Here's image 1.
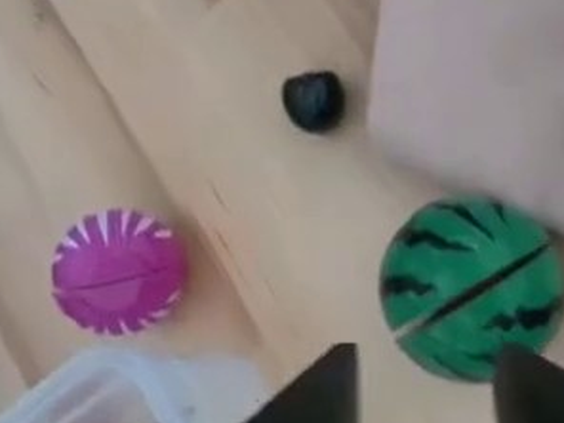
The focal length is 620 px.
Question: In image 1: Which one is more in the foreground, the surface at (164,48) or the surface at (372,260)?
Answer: The surface at (372,260)

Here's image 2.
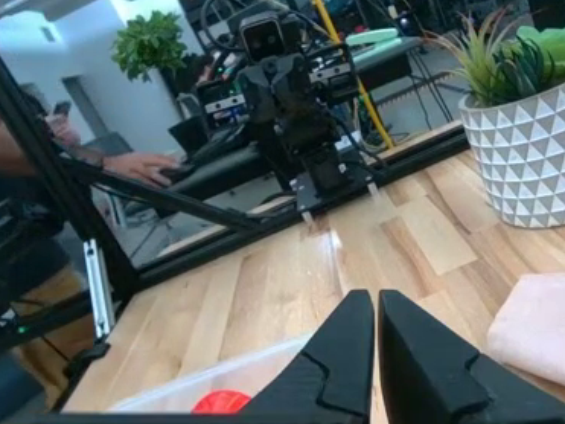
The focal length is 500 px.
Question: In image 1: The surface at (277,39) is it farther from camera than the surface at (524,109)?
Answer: Yes

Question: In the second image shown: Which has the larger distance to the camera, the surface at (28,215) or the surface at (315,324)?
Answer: The surface at (28,215)

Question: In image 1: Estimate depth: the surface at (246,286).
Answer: 28.7 centimetres

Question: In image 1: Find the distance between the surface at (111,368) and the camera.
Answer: 21.2 centimetres

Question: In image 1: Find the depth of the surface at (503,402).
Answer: 9.5 centimetres

